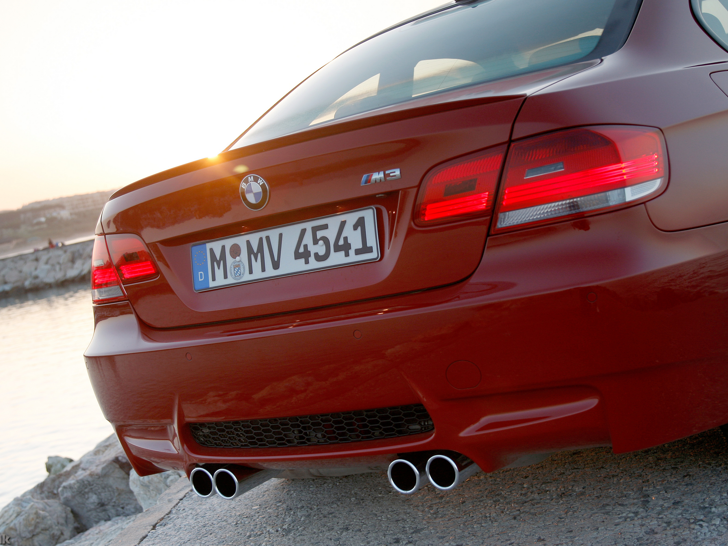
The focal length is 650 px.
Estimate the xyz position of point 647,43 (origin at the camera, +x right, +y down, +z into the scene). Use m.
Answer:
(0.69, -0.56, 1.58)

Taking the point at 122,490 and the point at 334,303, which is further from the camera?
the point at 122,490

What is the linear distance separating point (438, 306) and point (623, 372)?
1.32 feet

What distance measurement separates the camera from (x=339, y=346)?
1478mm

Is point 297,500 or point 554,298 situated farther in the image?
point 297,500

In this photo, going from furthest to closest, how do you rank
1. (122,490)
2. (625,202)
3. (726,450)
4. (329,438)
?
(122,490) → (726,450) → (329,438) → (625,202)

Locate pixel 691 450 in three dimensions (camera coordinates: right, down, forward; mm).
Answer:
(1007, 545, 1999)

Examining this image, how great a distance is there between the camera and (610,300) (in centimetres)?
130

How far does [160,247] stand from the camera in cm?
177

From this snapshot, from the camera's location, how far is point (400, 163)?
1443 mm

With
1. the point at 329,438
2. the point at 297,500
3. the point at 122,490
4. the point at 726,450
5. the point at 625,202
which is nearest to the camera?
the point at 625,202

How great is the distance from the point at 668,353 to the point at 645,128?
471 millimetres

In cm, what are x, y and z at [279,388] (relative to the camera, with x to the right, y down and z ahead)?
(-20, 28, 156)

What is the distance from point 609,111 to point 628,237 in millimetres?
271

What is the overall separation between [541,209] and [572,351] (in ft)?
0.99

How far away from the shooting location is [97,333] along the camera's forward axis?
1943mm

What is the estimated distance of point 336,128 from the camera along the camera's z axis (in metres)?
1.52

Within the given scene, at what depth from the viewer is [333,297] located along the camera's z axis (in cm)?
151

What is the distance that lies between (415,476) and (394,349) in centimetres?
33

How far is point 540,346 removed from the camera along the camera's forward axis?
4.43 ft

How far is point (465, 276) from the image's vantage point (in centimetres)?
140

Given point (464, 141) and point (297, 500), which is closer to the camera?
point (464, 141)

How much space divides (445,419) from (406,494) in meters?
0.58
